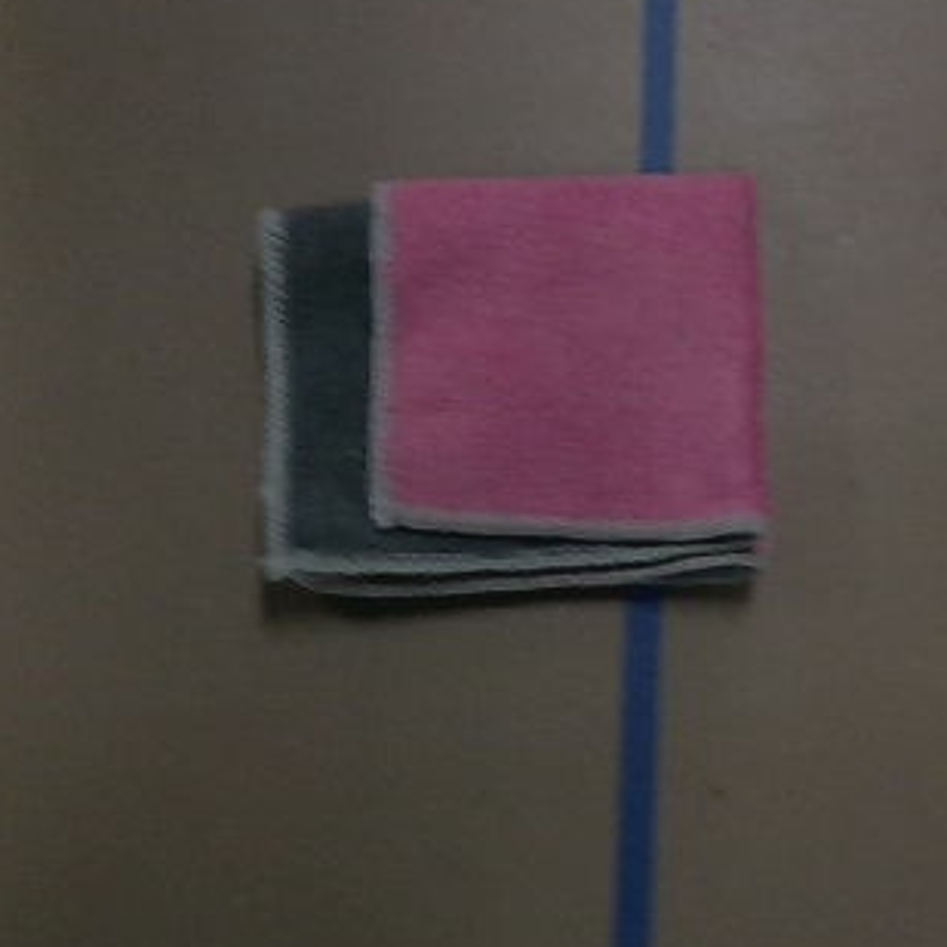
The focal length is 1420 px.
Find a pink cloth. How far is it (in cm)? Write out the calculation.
Position in the image: (570, 355)
Opposite edges: (379, 362), (760, 353)
Span in pixels = √((760 − 379)² + (362 − 353)²) = 381 px
Actual span ≈ 10.4 cm
Depth = focal length × actual span ÷ span in pixels = 1420 × 10.4 ÷ 381 = 38.8 cm
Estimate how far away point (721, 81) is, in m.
0.42
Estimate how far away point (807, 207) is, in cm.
41.1
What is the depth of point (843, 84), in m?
0.42
